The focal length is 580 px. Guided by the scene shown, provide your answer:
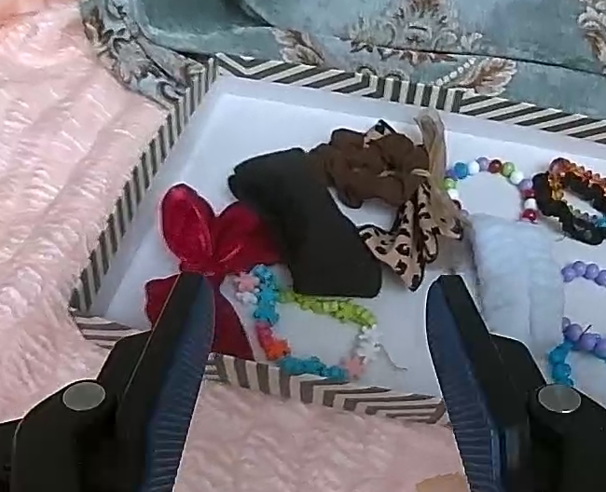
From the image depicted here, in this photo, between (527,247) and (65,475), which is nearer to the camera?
(65,475)

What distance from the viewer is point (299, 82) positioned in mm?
398

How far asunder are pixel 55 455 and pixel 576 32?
45.6 centimetres

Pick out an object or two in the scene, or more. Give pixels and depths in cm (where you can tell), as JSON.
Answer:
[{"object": "brown scrunchie", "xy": [372, 160], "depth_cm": 35.0}, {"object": "red bow", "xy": [213, 235], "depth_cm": 30.9}, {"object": "black hair band", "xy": [316, 235]}, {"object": "striped-rim white tray", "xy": [176, 142], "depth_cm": 36.2}]

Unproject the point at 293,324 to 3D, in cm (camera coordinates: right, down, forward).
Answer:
(-0.5, 4.2, 30.1)

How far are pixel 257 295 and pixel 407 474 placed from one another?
4.74 inches

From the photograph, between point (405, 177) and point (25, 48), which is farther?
point (25, 48)

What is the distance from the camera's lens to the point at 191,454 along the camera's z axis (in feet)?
0.84

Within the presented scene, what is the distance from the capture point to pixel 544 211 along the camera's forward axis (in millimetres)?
342

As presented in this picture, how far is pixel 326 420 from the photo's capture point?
0.27m

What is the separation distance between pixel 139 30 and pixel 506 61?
0.30 metres

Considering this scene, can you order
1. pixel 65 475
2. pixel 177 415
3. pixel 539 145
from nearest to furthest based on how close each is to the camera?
pixel 65 475
pixel 177 415
pixel 539 145

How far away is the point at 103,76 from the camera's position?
43.7 centimetres

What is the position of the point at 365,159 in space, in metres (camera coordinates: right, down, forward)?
(0.039, -0.053, 0.350)

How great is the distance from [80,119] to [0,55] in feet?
0.42

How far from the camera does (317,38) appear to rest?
437 millimetres

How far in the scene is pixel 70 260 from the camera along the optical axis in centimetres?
30.6

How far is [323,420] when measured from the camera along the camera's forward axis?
0.885 feet
